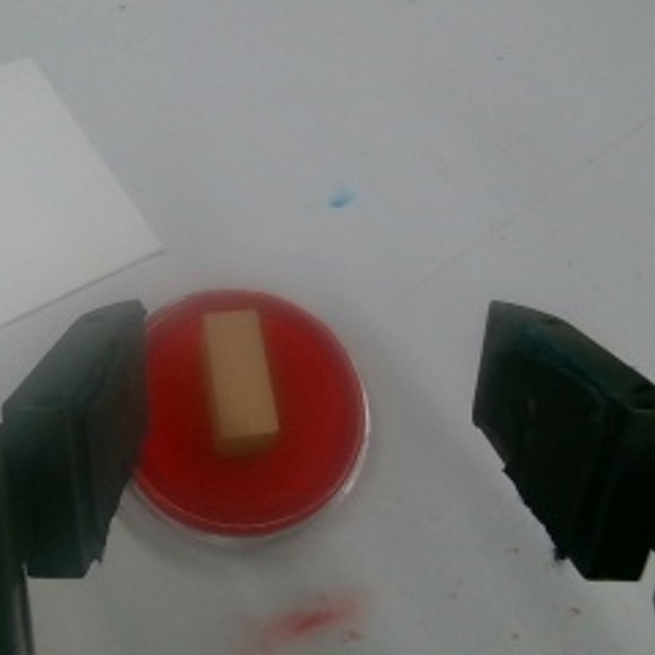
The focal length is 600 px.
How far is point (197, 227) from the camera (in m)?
0.217
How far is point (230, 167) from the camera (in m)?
0.232
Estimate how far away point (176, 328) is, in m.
0.184
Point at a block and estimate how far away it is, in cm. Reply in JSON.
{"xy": [238, 380], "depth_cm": 15.6}
